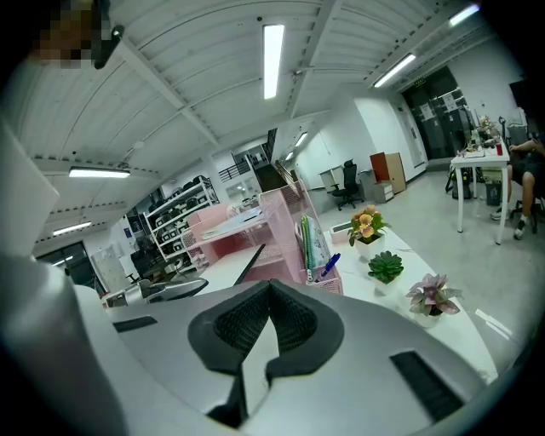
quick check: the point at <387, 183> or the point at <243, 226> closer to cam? It looks like the point at <243, 226> is nearer.
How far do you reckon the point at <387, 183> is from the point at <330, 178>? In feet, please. My estimate is 6.8 feet.
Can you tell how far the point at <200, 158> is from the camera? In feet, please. Somewhere near 10.0 feet.
